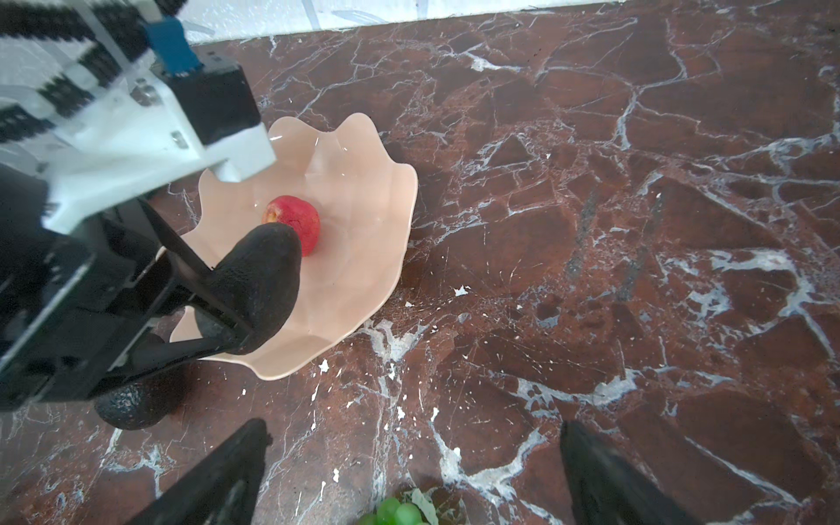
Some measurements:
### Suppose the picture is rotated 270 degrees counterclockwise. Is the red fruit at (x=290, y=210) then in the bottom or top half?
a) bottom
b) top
b

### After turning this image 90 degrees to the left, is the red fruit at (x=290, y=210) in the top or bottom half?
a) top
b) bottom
b

